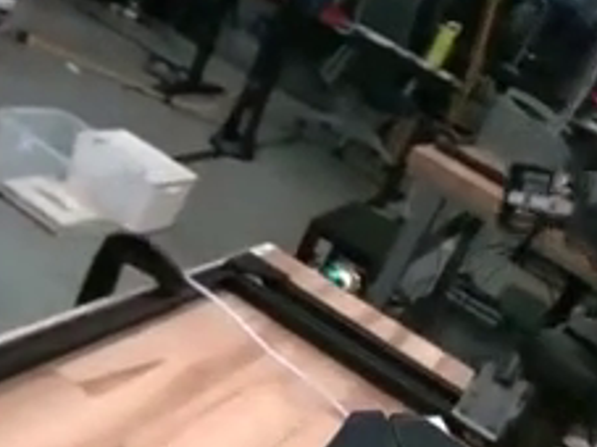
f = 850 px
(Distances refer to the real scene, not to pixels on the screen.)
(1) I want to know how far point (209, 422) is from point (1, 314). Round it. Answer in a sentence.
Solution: A straight line from point (209, 422) to point (1, 314) would be 1.9 m long.
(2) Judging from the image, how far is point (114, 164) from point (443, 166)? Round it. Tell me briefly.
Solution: Straight-line distance, point (114, 164) to point (443, 166): 1.4 m.
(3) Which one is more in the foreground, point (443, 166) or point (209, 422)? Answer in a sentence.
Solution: Of point (443, 166) and point (209, 422), the camera is closer to point (209, 422).
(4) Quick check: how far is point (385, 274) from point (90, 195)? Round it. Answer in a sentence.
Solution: Point (385, 274) and point (90, 195) sit about 1.4 m from each other.
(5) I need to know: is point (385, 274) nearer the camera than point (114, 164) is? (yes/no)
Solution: Yes
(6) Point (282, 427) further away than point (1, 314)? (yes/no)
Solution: No
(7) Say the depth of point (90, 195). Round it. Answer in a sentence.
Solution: The distance from the camera to point (90, 195) comes out to 3.3 m.
